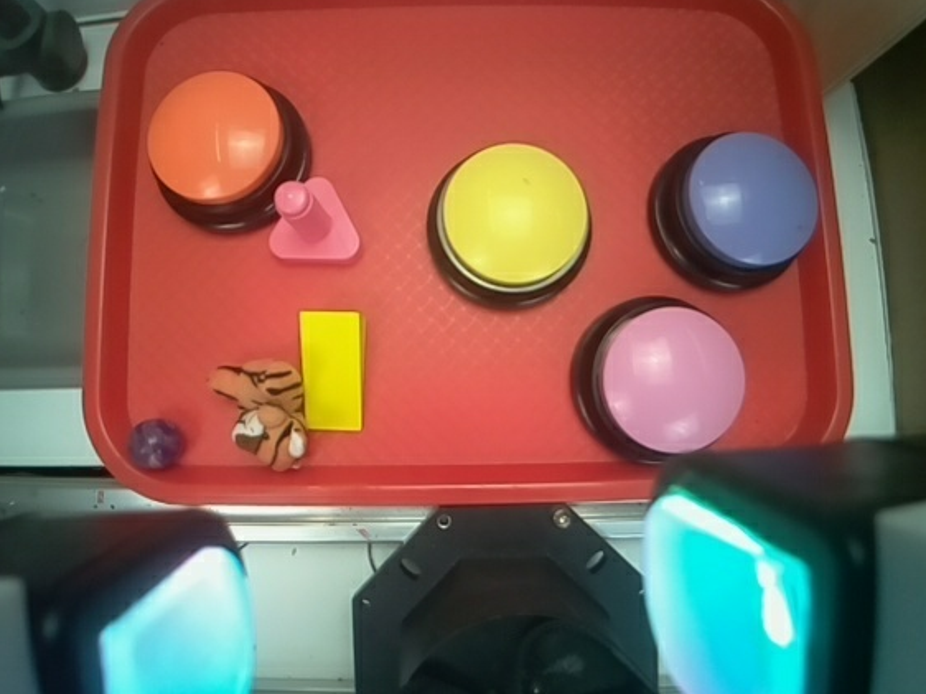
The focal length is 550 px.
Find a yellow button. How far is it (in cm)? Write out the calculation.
Position in the image: (513, 216)
Opposite edges: (439, 216), (589, 216)
Span in the image = 589 − 439 = 150 px
Real span ≈ 7.4 cm
Depth = focal length × real span / span in the image = 550 × 7.4 / 150 = 27.1 cm
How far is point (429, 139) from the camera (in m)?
0.31
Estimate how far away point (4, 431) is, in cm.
29.0
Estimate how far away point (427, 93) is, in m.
0.31
